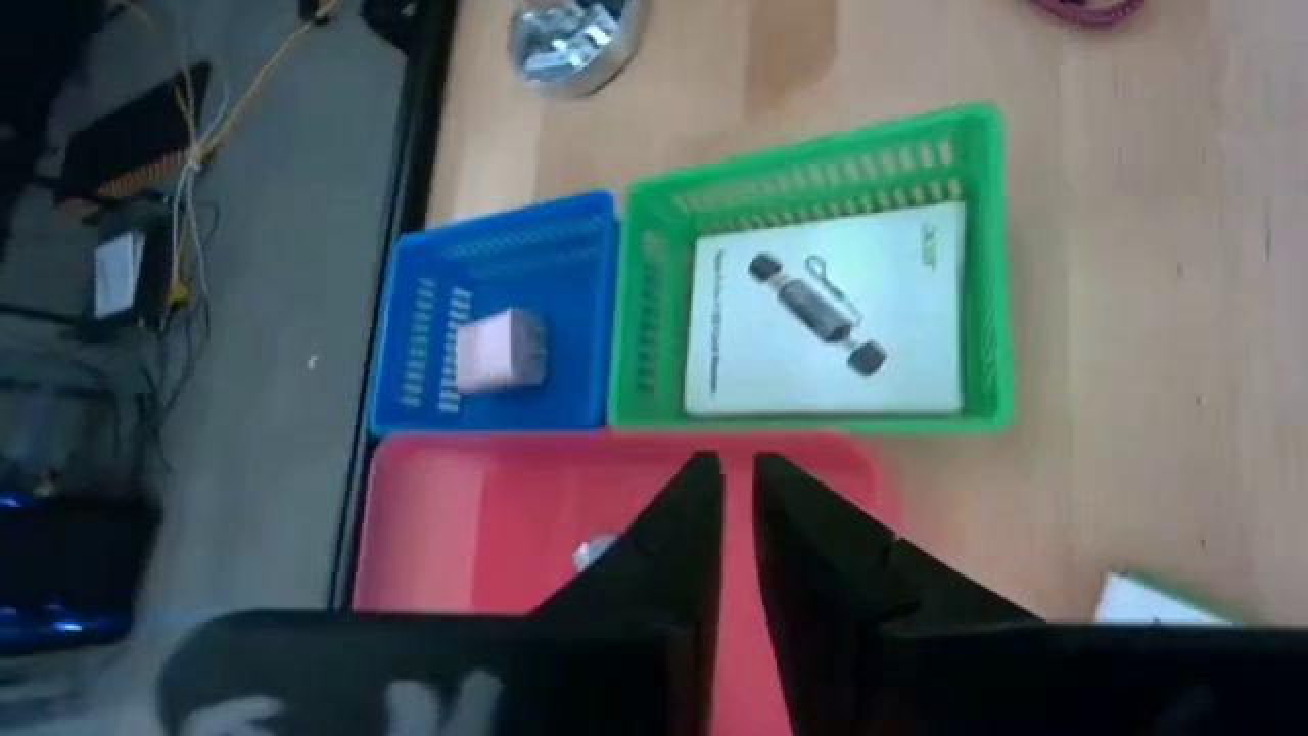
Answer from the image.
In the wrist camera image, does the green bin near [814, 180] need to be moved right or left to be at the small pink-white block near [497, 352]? left
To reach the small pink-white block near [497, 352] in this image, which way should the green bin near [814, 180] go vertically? down
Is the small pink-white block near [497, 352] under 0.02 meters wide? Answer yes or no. no
